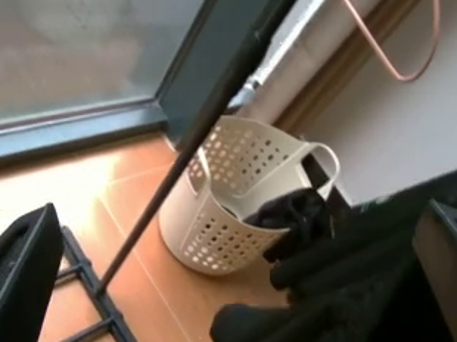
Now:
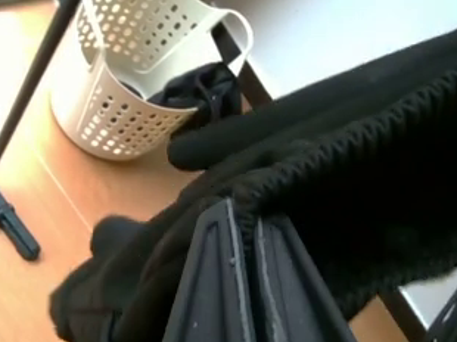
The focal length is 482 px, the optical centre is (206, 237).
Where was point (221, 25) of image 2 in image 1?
[311, 156]
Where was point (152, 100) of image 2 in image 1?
[248, 221]
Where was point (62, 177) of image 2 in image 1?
[165, 289]
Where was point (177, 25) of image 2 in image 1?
[270, 157]
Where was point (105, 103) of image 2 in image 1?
[207, 225]
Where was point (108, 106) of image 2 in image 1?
[210, 227]
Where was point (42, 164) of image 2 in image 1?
[148, 277]
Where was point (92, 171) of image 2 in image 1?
[191, 284]
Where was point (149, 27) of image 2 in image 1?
[246, 158]
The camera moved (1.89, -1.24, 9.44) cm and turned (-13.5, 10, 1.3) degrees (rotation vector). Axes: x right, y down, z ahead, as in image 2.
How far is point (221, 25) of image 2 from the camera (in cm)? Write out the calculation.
Same point in image 1: (311, 156)
Lens distortion: small
Corrected for the turn = (311, 156) rotated by (13.5, -10, -1.3) degrees = (226, 34)
Disparity in y = 34 − 25 = 9 px, too small to triangulate
Depth ≈ 141.5 cm
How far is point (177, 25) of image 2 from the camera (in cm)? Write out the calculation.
Same point in image 1: (270, 157)
Lens distortion: small
Corrected for the turn = (270, 157) rotated by (13.5, -10, -1.3) degrees = (183, 33)
Disparity in y = 33 − 25 = 8 px, too small to triangulate
Depth ≈ 144.5 cm
